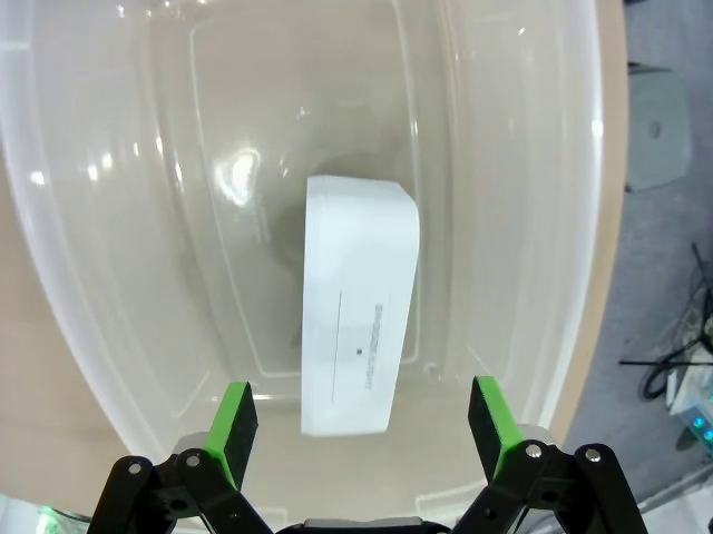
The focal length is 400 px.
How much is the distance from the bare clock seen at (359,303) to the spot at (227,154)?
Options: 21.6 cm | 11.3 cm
11.3 cm
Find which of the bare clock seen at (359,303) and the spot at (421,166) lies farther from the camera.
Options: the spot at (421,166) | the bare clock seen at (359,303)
the spot at (421,166)
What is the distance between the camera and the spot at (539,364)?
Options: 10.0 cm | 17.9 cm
17.9 cm
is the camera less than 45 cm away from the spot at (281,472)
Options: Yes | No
Yes
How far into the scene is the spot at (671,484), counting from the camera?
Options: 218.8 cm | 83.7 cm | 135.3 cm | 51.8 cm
218.8 cm
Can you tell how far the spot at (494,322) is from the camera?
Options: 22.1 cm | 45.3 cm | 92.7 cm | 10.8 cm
22.1 cm
